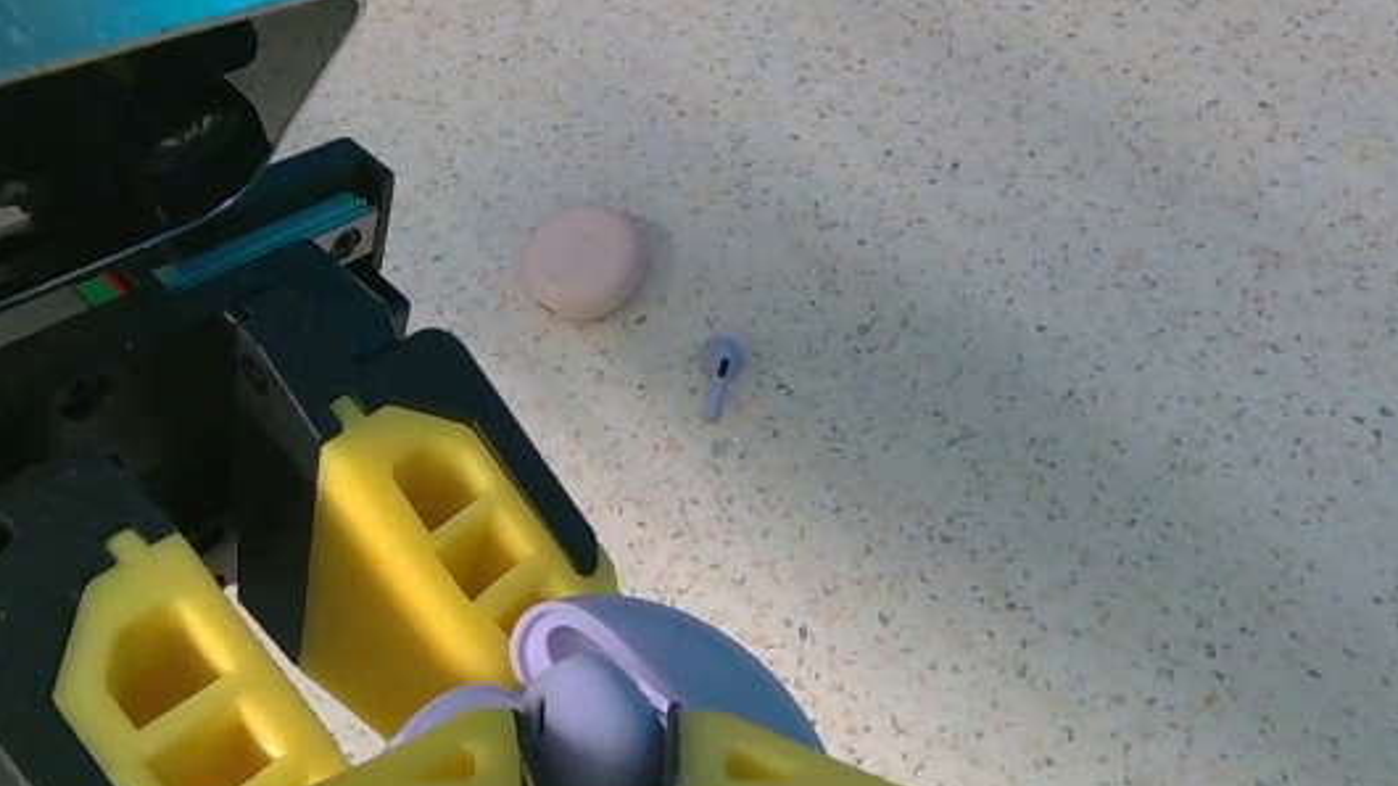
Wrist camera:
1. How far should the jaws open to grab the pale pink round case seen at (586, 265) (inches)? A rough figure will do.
I'd put it at 2 inches.
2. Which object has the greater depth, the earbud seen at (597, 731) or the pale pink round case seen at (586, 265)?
The pale pink round case is the more distant one.
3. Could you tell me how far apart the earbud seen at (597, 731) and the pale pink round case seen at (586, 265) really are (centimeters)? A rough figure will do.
Approximately 33 centimeters.
